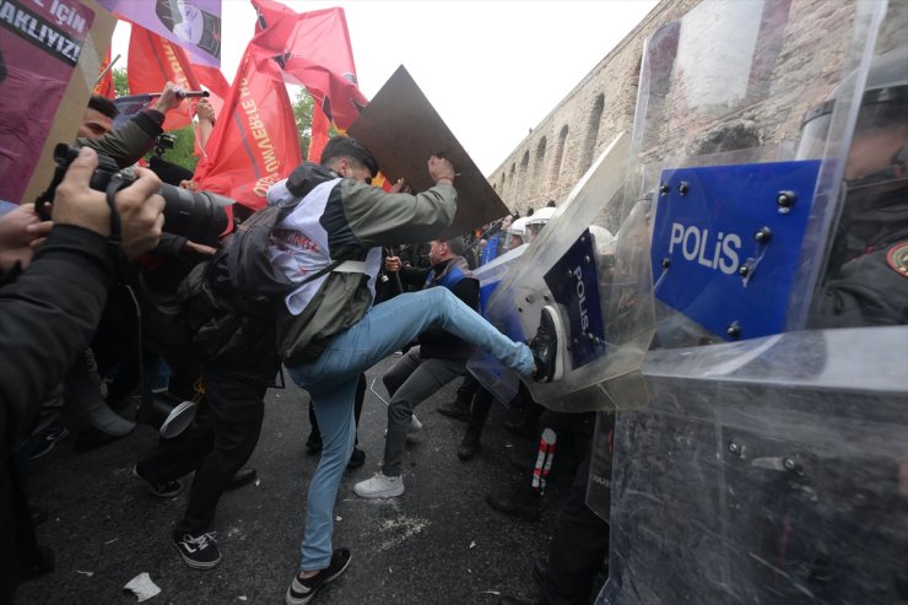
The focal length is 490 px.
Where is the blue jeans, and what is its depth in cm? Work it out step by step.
Location: (346, 376)
Edges: (300, 567), (449, 292)
Apparent size = √((449 - 300)² + (567 - 292)²) = 313 px
True size ≈ 105.9 cm
Depth = focal length · true size / apparent size = 490 · 105.9 / 313 = 165.8 cm
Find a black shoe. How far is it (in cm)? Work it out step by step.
Location: (547, 346)
Edges: (546, 382), (550, 306)
Apparent size = √((550 - 546)² + (382 - 306)²) = 76 px
True size ≈ 22.7 cm
Depth = focal length · true size / apparent size = 490 · 22.7 / 76 = 146.4 cm
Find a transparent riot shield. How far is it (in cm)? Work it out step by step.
Location: (580, 290)
Edges: (551, 408), (622, 135)
Apparent size = √((622 - 551)² + (408 - 135)²) = 282 px
True size ≈ 76.7 cm
Depth = focal length · true size / apparent size = 490 · 76.7 / 282 = 133.3 cm
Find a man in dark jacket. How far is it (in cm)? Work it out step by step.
Location: (422, 362)
Edges: (380, 497), (459, 239)
Apparent size = √((459 - 380)² + (497 - 239)²) = 270 px
True size ≈ 133.8 cm
Depth = focal length · true size / apparent size = 490 · 133.8 / 270 = 242.8 cm
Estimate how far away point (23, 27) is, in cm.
141.9
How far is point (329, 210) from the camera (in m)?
1.51
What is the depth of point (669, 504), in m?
0.99
